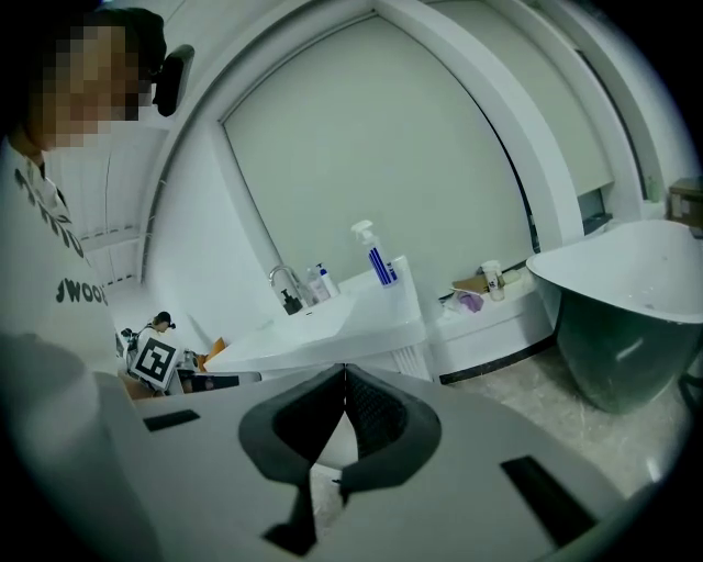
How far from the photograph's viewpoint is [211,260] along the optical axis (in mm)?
1102

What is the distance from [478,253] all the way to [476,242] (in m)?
0.062

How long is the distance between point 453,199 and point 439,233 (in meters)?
0.193

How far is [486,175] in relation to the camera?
618 mm

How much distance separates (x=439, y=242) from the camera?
803 mm

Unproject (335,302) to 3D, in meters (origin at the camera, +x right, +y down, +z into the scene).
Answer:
(-0.059, 0.074, 0.733)

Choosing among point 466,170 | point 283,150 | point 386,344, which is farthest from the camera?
point 283,150

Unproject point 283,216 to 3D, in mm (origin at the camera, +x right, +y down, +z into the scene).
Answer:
(-421, -449, 991)

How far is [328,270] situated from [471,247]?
2.737 ft

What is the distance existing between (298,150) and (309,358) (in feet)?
3.682

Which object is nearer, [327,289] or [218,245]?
[327,289]

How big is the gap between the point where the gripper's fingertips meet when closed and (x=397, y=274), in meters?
0.515

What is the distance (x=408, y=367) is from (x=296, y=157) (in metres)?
1.186

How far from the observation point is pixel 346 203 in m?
0.865

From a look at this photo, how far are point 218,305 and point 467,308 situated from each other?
1.845 m

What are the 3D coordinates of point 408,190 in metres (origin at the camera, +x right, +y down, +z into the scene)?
(0.305, -0.493, 0.761)

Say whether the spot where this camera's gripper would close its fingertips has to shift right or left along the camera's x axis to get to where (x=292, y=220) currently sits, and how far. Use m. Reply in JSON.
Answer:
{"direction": "left", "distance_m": 0.349}

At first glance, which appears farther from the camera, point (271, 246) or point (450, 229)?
point (271, 246)

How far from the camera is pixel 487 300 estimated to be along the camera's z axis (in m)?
0.709

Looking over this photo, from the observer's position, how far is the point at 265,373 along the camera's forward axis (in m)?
0.470

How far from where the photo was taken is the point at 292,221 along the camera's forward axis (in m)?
0.983

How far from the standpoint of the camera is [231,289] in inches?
43.86

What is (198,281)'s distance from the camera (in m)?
1.267

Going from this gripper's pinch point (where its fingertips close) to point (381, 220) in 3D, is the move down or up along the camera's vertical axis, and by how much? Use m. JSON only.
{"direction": "up", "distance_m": 0.406}

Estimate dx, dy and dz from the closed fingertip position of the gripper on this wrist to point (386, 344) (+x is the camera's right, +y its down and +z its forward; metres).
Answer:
(0.071, 0.048, 0.169)

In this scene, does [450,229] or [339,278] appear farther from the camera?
[339,278]

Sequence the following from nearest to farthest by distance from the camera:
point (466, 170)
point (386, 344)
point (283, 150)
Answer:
point (386, 344) < point (466, 170) < point (283, 150)
